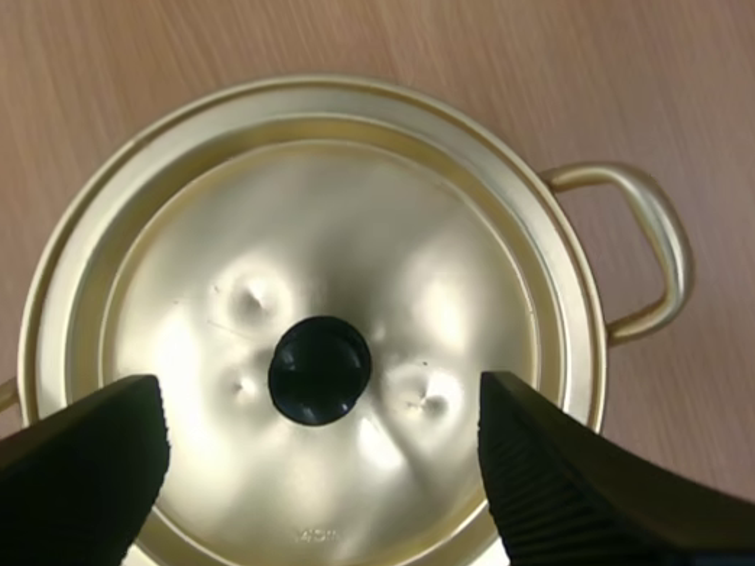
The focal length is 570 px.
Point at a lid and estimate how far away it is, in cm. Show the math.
Location: (316, 251)
Opposite edges: (23, 338), (602, 338)
Apparent size = 602 - 23 = 579 px
Physical size: about 17.3 cm
Distance from the camera = focal length * physical size / apparent size = 570 * 17.3 / 579 = 17.0 cm
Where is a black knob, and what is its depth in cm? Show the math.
Location: (321, 359)
Opposite edges: (289, 418), (347, 323)
Apparent size = sqrt((347 - 289)^2 + (418 - 323)^2) = 111 px
Physical size: about 3.0 cm
Distance from the camera = focal length * physical size / apparent size = 570 * 3.0 / 111 = 15.4 cm
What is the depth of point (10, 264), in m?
0.238
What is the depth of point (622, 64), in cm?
24.7
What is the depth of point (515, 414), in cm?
9.5
